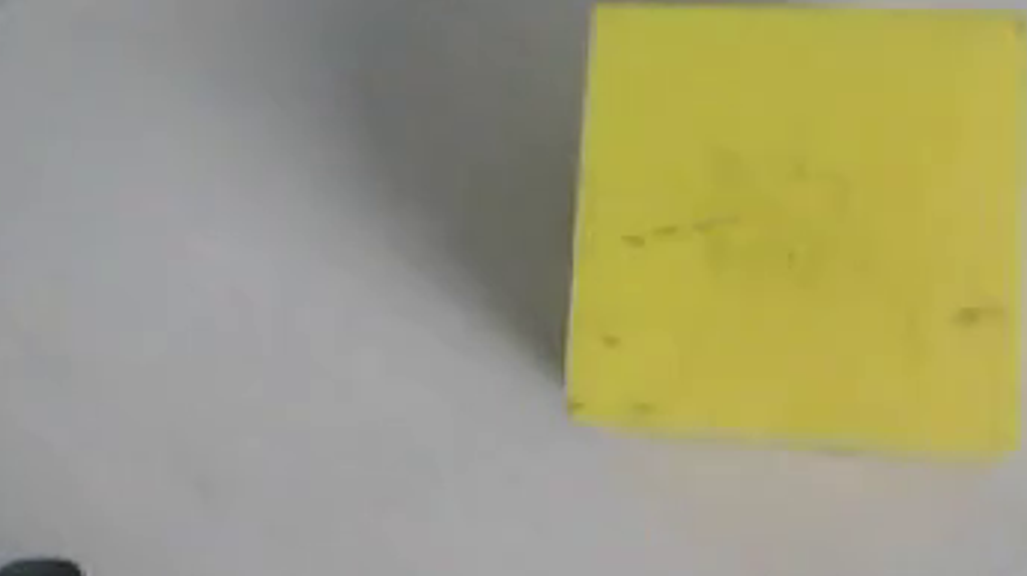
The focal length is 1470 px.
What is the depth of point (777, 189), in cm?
20.2
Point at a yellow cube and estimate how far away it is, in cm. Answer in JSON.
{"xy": [798, 216], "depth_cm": 20.1}
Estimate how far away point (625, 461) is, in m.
0.261
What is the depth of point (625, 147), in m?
0.207
